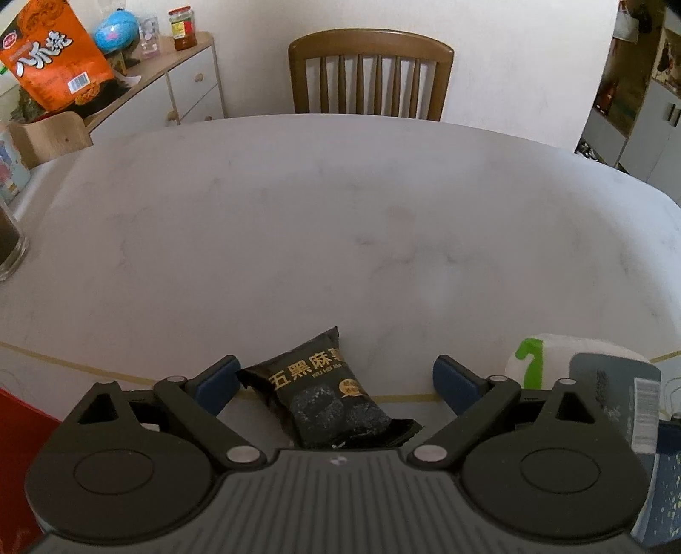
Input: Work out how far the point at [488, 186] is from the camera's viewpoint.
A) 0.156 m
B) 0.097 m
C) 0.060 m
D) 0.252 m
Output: D
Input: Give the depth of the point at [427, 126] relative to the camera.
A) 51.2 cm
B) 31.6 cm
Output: B
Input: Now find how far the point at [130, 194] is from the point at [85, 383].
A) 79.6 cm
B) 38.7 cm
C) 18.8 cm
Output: C
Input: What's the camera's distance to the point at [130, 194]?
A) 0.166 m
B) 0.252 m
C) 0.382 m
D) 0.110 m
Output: B
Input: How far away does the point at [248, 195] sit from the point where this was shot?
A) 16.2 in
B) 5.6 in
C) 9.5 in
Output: C
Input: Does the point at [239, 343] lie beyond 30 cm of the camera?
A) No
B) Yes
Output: A
